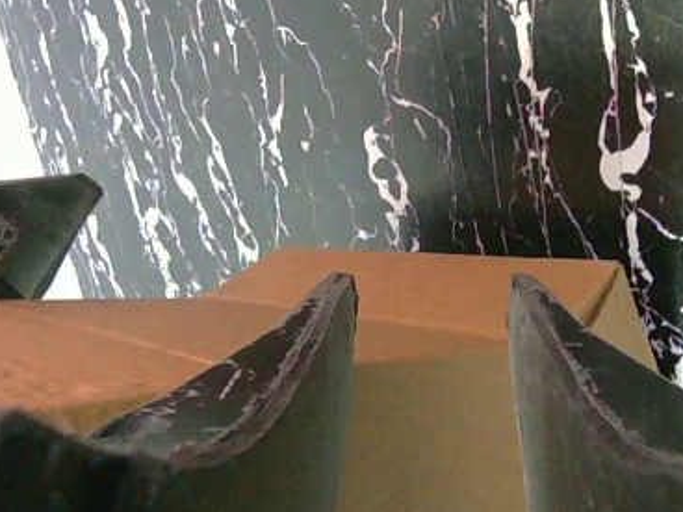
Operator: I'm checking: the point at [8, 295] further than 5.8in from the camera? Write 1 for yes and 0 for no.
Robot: 1
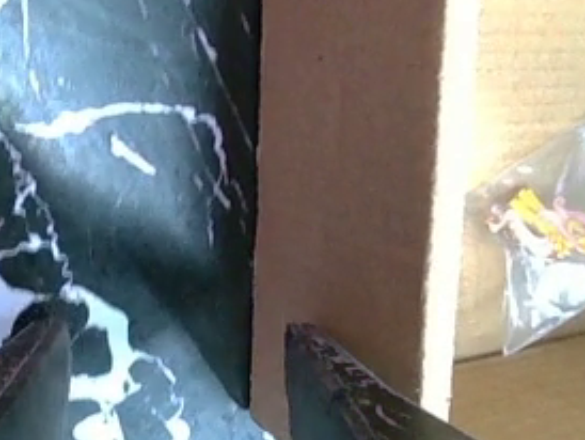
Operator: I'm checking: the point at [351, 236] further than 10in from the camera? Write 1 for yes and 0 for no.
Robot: 0
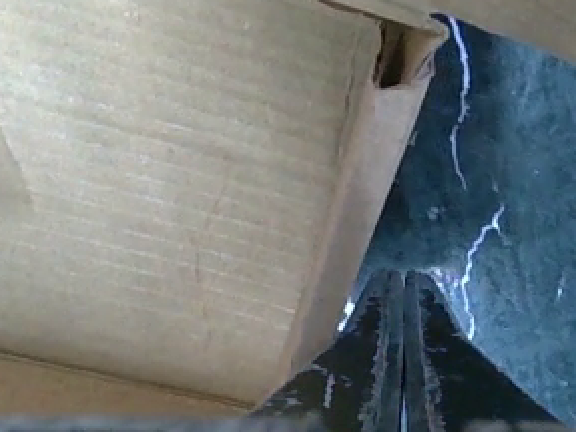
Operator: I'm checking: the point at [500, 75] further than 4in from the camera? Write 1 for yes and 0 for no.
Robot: 1
